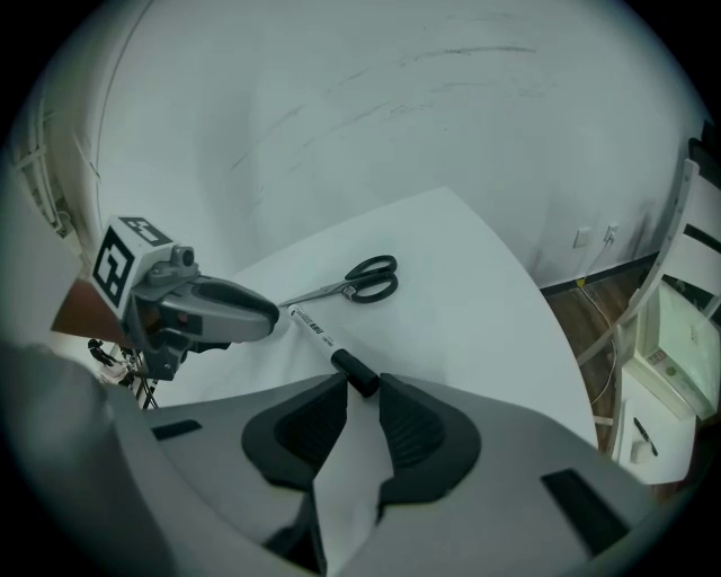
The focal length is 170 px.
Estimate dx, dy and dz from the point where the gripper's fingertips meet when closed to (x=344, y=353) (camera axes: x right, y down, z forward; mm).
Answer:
(-8, -2, 25)

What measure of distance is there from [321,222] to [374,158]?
28.0cm

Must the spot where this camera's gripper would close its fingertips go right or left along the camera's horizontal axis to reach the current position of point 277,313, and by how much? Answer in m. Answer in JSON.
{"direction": "left", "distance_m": 0.087}

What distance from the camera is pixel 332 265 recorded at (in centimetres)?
25.3

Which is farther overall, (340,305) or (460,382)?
(340,305)

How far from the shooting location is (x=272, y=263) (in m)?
0.404

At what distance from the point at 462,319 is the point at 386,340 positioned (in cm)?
6.0

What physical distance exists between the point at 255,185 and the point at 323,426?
0.719m

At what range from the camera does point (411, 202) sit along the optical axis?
295 millimetres

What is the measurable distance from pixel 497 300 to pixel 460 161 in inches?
19.54

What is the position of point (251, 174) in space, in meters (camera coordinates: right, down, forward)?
(-0.388, -0.407, 0.468)

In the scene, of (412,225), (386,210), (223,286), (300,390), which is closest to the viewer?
(300,390)

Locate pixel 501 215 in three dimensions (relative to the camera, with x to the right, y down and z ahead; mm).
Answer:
(469, -249, 451)

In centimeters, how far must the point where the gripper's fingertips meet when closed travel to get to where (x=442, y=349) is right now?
6.3

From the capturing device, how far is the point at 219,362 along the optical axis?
221mm

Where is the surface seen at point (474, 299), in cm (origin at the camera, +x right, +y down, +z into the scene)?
(8.9, 0.7, 12.0)

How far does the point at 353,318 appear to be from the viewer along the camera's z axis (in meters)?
0.163

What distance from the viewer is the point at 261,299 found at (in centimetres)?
17.8

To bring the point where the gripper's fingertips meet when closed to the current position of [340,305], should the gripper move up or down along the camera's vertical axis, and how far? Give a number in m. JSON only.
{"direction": "up", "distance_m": 0.036}

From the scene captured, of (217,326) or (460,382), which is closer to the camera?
(460,382)

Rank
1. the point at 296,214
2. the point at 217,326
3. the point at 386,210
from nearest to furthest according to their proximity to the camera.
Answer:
the point at 217,326 → the point at 386,210 → the point at 296,214

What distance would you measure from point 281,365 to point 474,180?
64.0 cm

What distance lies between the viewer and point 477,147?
0.339 meters

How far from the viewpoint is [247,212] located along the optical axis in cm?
58.0

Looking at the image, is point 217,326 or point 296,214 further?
point 296,214

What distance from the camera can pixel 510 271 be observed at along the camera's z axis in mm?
119

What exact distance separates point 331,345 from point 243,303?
0.396 feet
